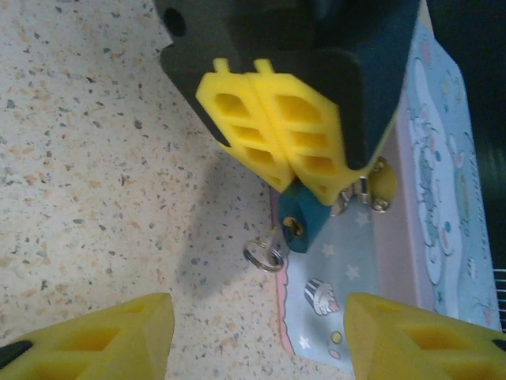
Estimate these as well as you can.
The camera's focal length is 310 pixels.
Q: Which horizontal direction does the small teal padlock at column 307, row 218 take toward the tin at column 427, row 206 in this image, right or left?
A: right
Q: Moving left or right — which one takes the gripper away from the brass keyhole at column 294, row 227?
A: left
